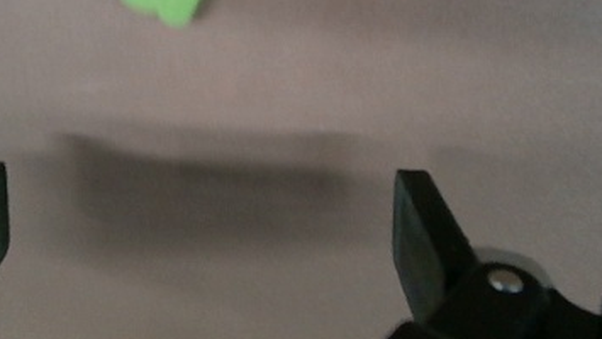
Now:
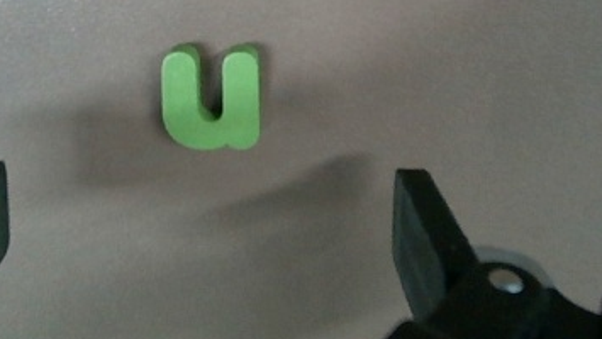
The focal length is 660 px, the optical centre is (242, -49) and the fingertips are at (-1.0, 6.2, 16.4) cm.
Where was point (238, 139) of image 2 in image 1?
[169, 8]
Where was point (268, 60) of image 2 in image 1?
out of view
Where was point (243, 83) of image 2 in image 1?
out of view
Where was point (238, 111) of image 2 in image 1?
out of view
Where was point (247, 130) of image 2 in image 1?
[182, 4]
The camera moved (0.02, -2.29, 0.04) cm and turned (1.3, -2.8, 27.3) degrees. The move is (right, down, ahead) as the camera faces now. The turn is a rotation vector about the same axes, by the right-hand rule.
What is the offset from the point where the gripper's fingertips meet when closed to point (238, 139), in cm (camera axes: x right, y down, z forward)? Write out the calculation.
Same point in image 1: (169, 8)
Lens distortion: small
With the camera's turn undone = (169, 8) rotated by (-1.3, 2.8, -27.3) degrees = (238, 42)
Parallax in y = 42 - 139 = -97 px
Pixels from centre = 42 - (-49) = 91 px
Depth = (focal length * move down - pixels from centre * move ahead) / parallax = (660 * (-2.29) - 91 * 0.04) / (-97) = (-1511.4 - 3.64) / (-97) = -1515.04 / (-97) = 15.6 cm
Right of the camera = (x - centre x) * depth / focal length = (238 - 242) * 15.6 / 660 = -0.1 cm
Down from the camera = (y - centre y) * depth / focal length = (139 - (-49)) * 15.6 / 660 = 4.4 cm
From the fingertips = (right, down, depth) - fingertips = (-0.1, 4.4, 15.6) - (-1.0, 6.2, 16.4) = (0.9, -1.8, -0.8) cm
Between the fingers? maybe
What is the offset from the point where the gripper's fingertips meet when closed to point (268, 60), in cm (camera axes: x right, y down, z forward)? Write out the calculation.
Same point in image 1: out of view, so can't triangulate
Depth ≈ 16.4 cm
Right of the camera = (x - centre x) * depth / focal length = (268 - 242) * 16.4 / 660 = 0.6 cm
Down from the camera = (y - centre y) * depth / focal length = (60 - (-49)) * 16.4 / 660 = 2.7 cm
From the fingertips = (right, down, depth) - fingertips = (0.6, 2.7, 16.4) - (-1.0, 6.2, 16.4) = (1.6, -3.5, 0.0) cm
Between the fingers? no
